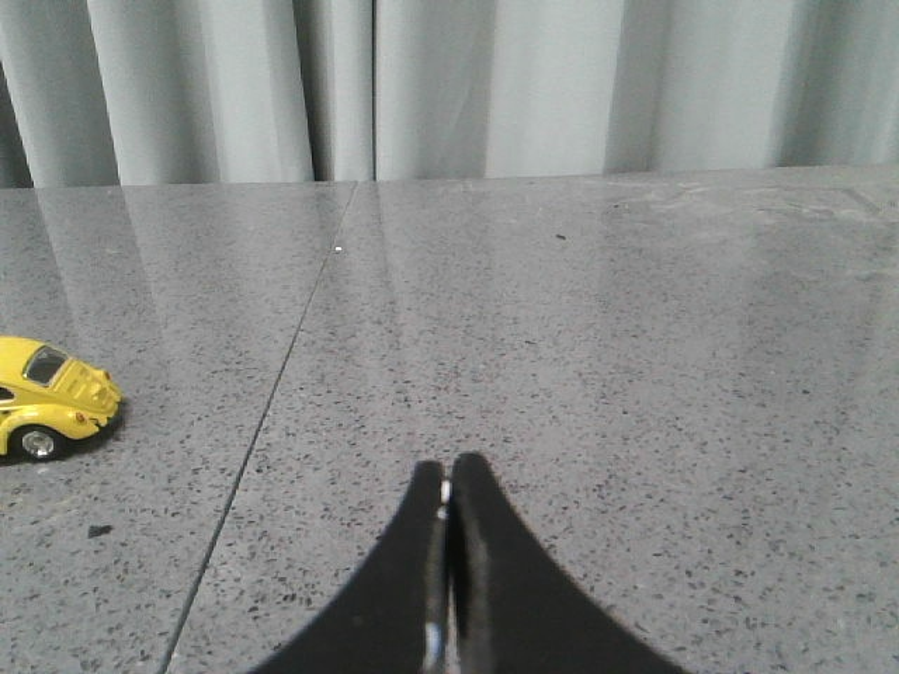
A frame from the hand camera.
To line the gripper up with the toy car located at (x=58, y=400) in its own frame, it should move 154 millimetres left and 53 millimetres down.
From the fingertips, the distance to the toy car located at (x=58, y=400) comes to 218 millimetres.
